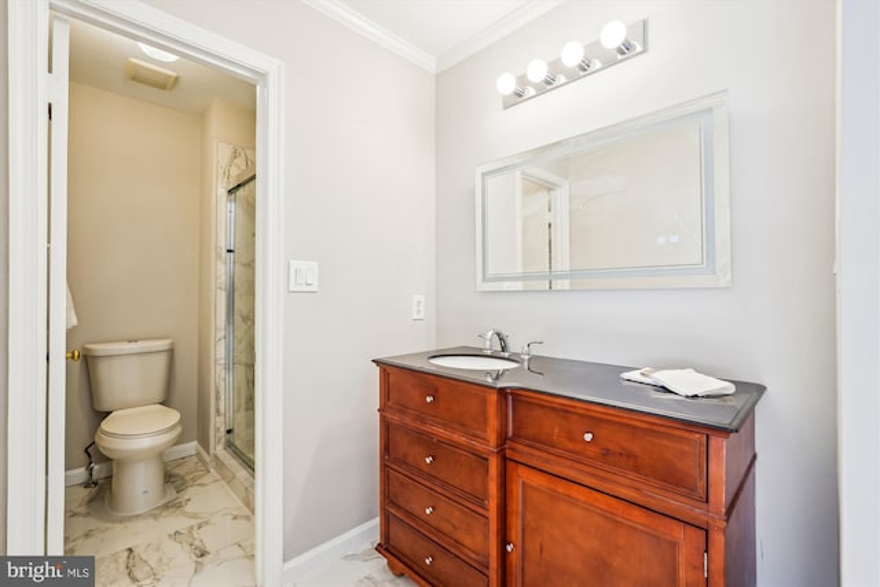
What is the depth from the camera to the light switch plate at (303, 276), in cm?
157.3
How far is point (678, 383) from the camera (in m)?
1.014
